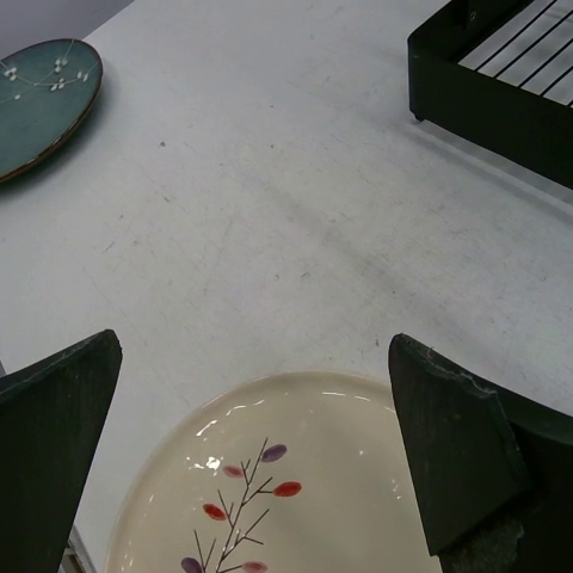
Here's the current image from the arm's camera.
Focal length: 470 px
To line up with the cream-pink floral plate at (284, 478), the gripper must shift right.
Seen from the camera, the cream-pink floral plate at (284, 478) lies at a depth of 24 cm.
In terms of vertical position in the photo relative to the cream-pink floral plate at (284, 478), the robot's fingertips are further up.
